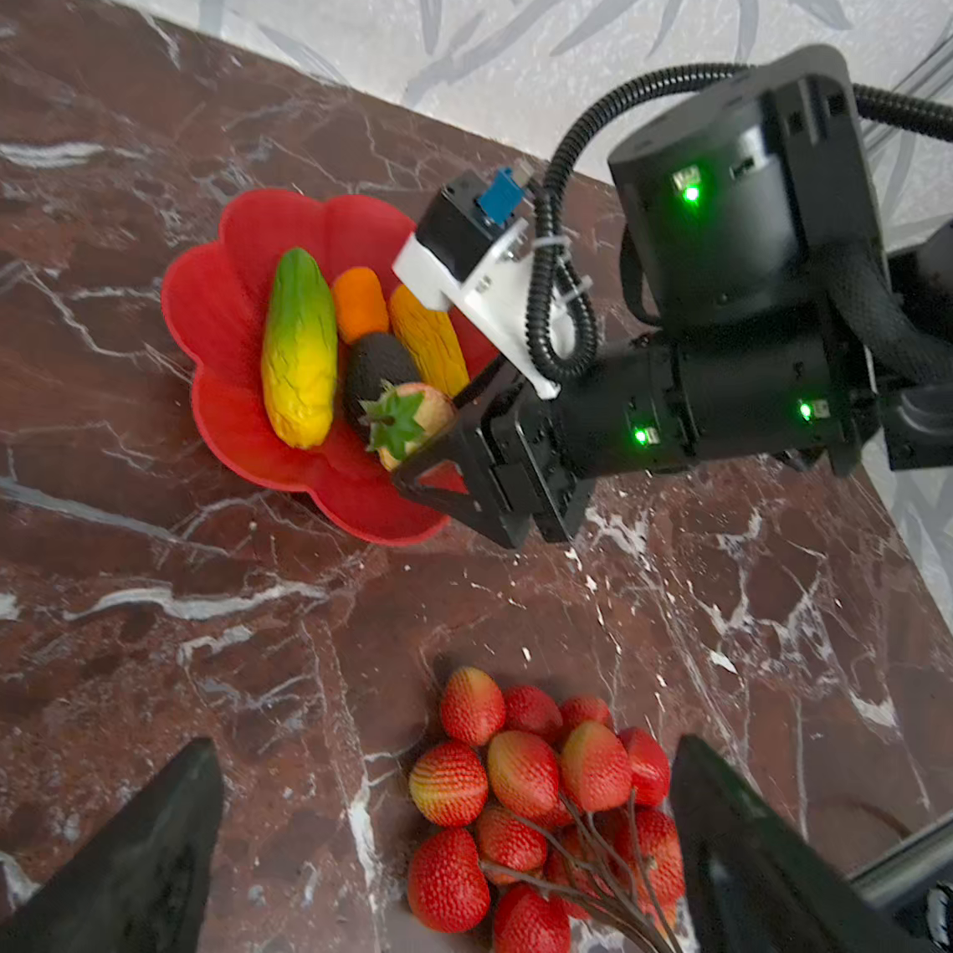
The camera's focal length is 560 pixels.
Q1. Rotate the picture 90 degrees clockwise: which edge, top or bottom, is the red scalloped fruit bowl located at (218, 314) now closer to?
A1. top

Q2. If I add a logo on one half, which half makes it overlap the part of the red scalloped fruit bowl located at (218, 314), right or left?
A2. left

